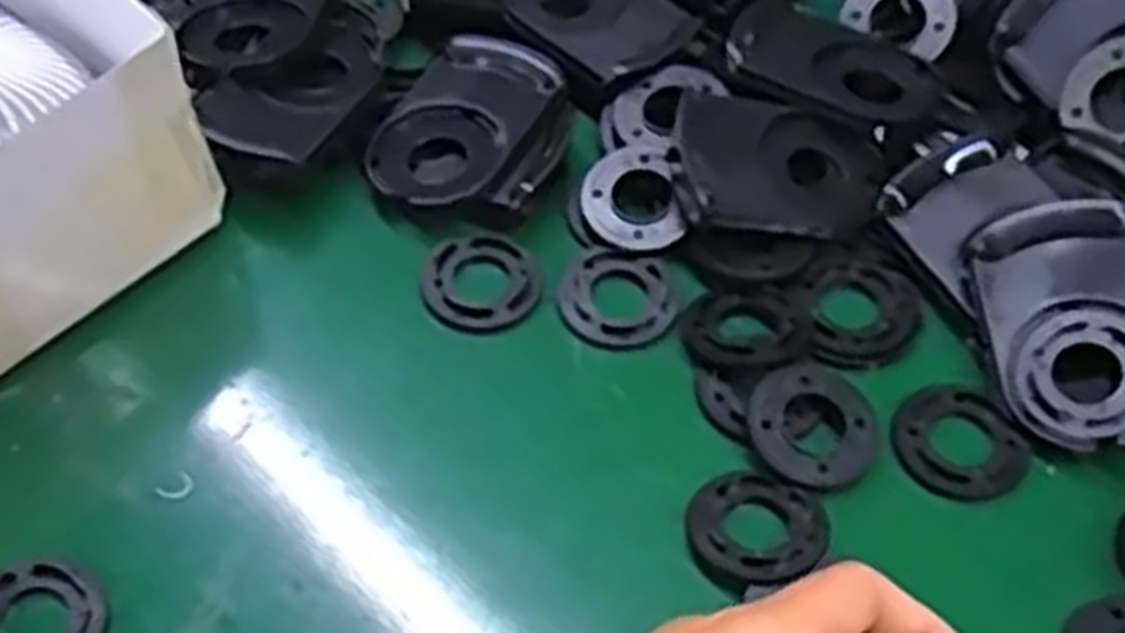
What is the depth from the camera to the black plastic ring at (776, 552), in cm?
40.4
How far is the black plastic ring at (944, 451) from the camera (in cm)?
42.5
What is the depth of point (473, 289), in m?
0.461
